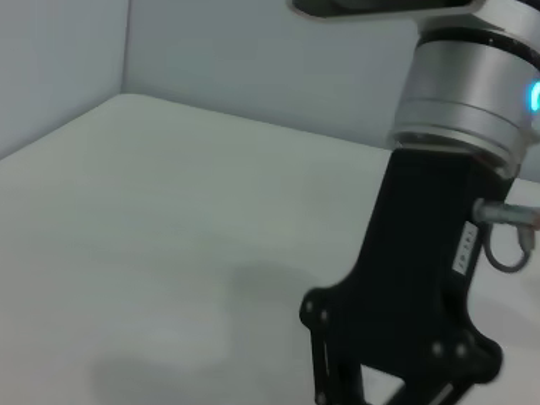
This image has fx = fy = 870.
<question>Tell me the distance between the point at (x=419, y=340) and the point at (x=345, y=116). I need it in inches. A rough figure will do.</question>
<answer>23 inches.</answer>
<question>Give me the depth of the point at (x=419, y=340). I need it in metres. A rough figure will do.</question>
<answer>0.36 metres.</answer>
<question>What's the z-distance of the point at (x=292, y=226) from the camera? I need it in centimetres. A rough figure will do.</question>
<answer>72 centimetres.</answer>
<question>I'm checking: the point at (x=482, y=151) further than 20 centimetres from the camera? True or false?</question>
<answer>True.</answer>
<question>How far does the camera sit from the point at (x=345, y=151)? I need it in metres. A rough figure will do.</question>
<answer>0.90 metres.</answer>
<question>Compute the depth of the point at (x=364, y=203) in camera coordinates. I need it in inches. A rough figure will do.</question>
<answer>31 inches.</answer>
